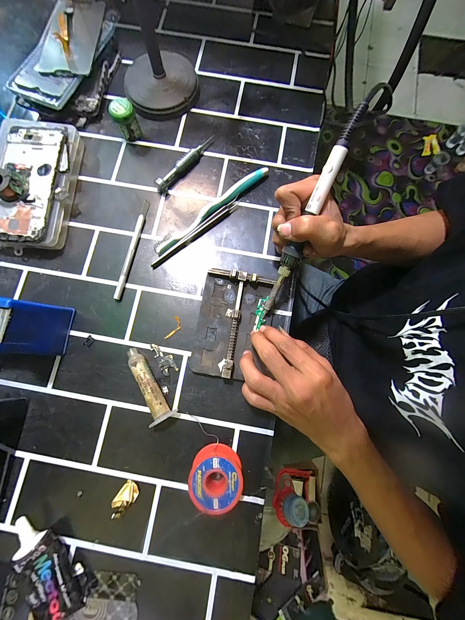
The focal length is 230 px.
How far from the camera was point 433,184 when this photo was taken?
1212 mm

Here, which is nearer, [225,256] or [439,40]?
[225,256]

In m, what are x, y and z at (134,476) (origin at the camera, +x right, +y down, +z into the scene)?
(-0.108, 0.184, 0.250)

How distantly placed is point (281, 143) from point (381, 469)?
1.435ft

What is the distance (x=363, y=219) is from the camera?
119.1cm

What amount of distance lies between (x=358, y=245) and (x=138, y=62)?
410 millimetres

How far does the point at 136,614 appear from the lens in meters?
0.227

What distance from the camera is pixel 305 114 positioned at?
34.3 centimetres

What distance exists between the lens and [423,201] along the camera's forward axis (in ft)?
3.908

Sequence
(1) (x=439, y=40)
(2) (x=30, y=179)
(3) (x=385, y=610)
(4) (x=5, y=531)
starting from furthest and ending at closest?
(1) (x=439, y=40)
(3) (x=385, y=610)
(2) (x=30, y=179)
(4) (x=5, y=531)

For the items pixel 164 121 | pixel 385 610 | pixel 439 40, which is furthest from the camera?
pixel 439 40

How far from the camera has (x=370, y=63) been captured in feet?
4.595

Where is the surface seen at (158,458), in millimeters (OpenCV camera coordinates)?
(-83, 167, 255)

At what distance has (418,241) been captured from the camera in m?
0.309

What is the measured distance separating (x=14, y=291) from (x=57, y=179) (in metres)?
0.152

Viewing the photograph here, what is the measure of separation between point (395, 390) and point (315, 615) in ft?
3.267

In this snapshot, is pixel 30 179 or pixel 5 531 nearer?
pixel 5 531

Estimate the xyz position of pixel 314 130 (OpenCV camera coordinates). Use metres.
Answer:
(0.122, -0.268, 0.339)

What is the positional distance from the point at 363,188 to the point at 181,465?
1.462m

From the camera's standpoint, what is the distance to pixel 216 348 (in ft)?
0.885

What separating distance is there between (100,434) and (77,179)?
0.336m

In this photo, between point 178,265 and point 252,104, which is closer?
point 178,265

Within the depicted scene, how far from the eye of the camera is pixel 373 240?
28.5 centimetres
